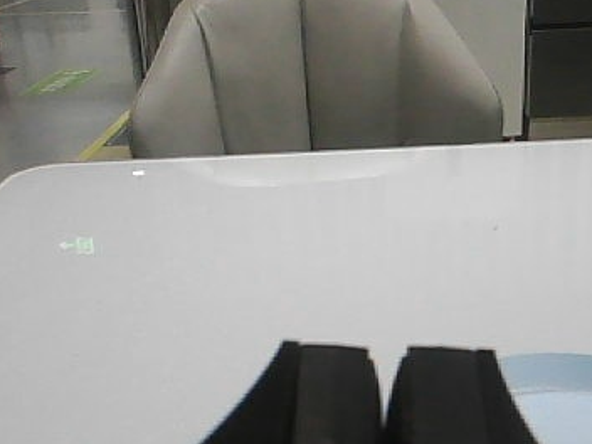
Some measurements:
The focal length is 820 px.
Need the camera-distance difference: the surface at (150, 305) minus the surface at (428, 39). -51.2 centimetres
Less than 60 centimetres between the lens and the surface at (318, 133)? No
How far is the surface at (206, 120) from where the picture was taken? 111.1 centimetres
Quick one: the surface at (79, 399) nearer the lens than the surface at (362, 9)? Yes
